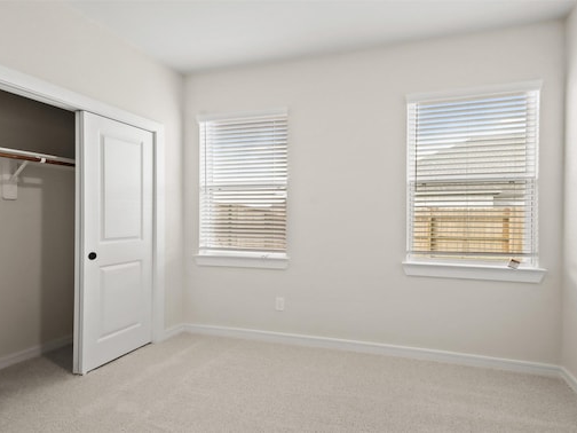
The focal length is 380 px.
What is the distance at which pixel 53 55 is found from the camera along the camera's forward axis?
8.87 ft

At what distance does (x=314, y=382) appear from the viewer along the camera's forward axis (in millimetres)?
2700

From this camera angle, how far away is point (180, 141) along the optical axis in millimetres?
3910

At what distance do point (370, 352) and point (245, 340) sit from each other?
119 cm

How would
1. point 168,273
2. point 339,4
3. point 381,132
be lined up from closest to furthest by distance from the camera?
point 339,4, point 381,132, point 168,273

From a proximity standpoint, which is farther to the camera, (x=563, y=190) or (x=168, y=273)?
(x=168, y=273)

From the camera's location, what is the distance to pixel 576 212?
2417mm

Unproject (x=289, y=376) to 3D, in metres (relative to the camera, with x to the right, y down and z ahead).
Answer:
(0.01, 1.19, 2.81)

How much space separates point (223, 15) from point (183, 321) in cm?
287

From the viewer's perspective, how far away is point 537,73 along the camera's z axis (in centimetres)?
268

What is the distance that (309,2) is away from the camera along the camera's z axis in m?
2.59

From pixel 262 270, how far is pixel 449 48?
2527mm

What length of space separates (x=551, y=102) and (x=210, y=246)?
322 centimetres

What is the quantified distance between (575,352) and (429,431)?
128 cm

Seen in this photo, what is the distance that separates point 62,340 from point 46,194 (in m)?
1.36

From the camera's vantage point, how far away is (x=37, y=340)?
11.3 ft

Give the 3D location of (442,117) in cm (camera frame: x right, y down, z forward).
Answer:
(126, -81, 298)

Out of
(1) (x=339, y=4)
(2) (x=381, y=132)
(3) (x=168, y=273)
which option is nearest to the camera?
(1) (x=339, y=4)

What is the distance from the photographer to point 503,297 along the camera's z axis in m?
2.79

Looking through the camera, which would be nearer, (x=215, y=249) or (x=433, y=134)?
(x=433, y=134)

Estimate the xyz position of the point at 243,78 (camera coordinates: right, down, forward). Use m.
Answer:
(-0.43, -1.33, 3.69)

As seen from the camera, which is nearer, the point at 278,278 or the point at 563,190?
the point at 563,190

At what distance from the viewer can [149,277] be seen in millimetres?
3578
